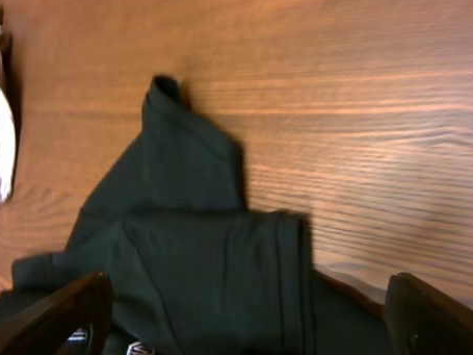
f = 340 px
### Need to align with the black fabric near [222, 293]: what's my horizontal and vertical correction (centimeters)? Count right and up as positive.
(-2.0, -12.1)

### What distance separates the black fabric near [222, 293] from the camera (centimeters)?
25.3

